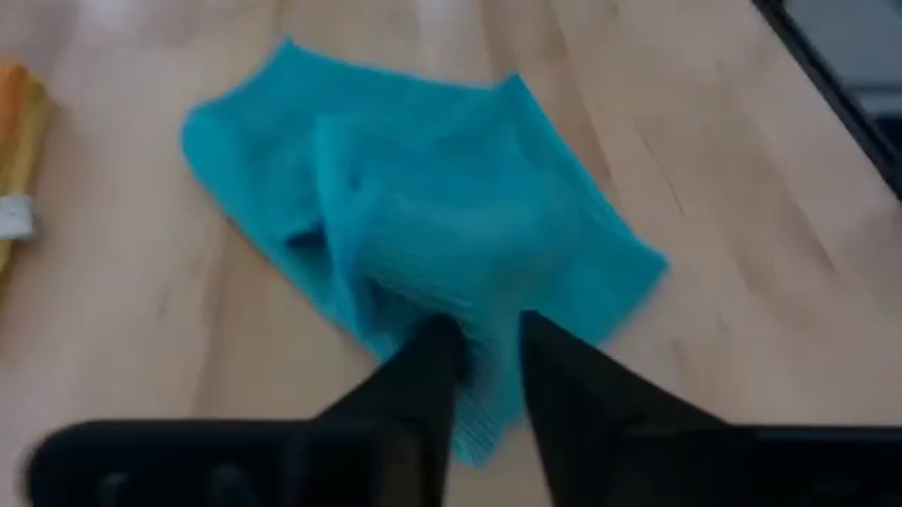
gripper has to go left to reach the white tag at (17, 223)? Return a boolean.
true

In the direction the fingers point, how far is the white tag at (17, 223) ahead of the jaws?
approximately 8 cm

